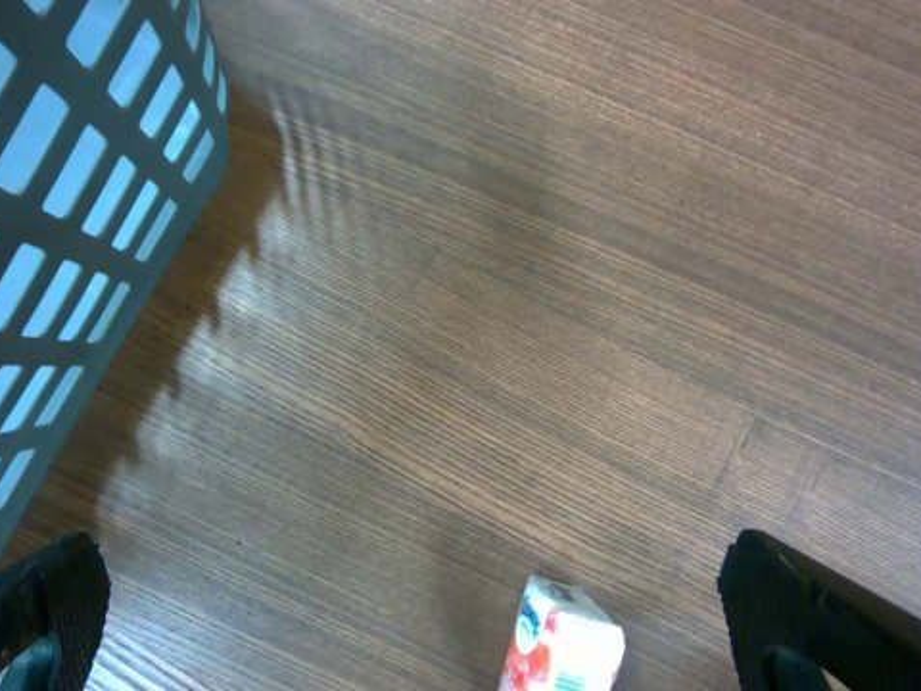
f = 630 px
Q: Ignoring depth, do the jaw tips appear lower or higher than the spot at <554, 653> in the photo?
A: higher
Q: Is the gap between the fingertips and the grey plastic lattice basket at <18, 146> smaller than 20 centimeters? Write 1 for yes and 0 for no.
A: 1
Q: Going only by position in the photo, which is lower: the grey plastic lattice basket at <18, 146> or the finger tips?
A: the finger tips
